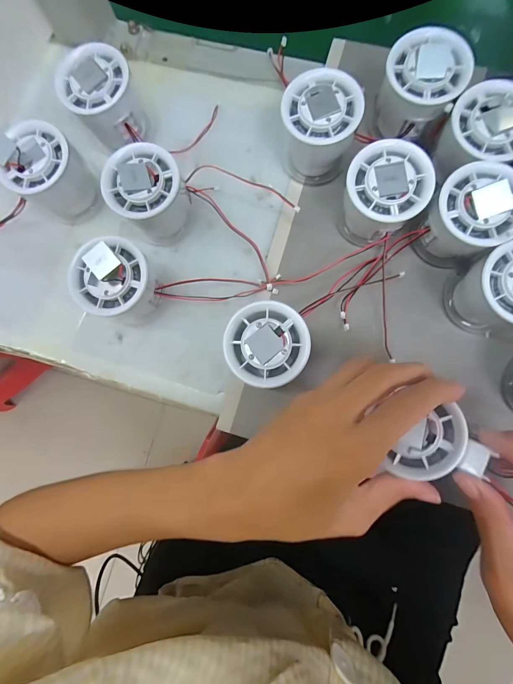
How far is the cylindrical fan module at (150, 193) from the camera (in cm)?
24.4
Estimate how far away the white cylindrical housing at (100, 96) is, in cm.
25.5
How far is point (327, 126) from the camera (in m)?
0.221
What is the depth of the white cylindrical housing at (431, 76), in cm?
23.5
